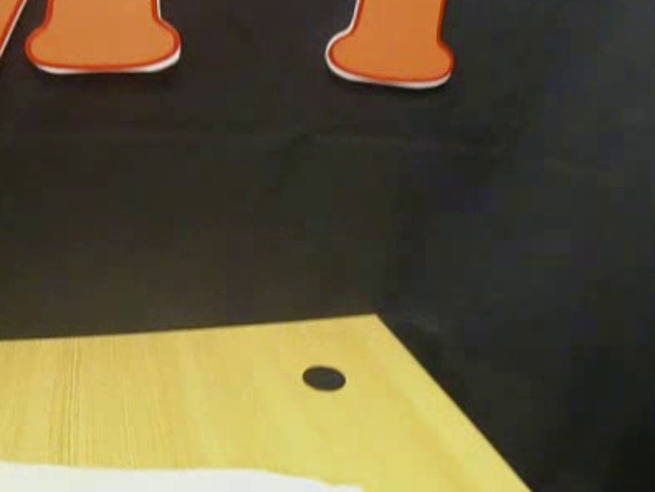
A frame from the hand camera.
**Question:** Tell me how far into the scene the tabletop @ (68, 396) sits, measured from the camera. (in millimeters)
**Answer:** 530 millimeters.

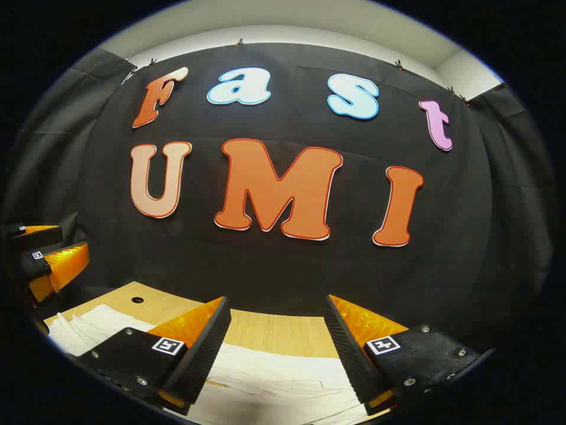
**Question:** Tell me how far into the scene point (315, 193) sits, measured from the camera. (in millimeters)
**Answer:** 530 millimeters.

